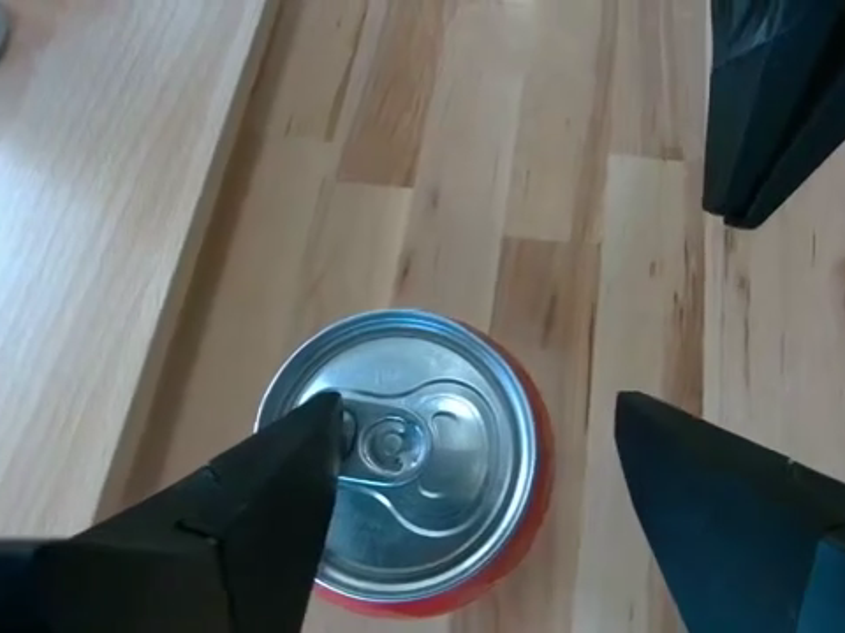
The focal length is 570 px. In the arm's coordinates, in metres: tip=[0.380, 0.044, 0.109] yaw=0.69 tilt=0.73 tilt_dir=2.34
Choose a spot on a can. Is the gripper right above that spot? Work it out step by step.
Can: pixel (446, 480)
Going straight down, the gripper lands at: (484, 422)
Offset right in the image ≈ -0.008 m
Offset up in the image ≈ -0.011 m
Image right, in the arm's axes = (cos(yaw), sin(yaw)) = (cos(0.69), sin(0.69)) = (0.771, 0.637)
Image up, in the arm's axes = (-sin(yaw), cos(yaw)) = (-0.637, 0.771)
Move = offset right × image right + offset up × image up = -0.008 × (0.771, 0.637) + (-0.011) × (-0.637, 0.771) = (0.001, -0.014) m
New position = tip + move = (0.380, 0.044) + (0.001, -0.014) = (0.381, 0.030) m
Distance to move = √(0.001² + (-0.014)²) = 0.014 m
Lined up (within 0.02 m)? 0.014 < 0.02, so yes
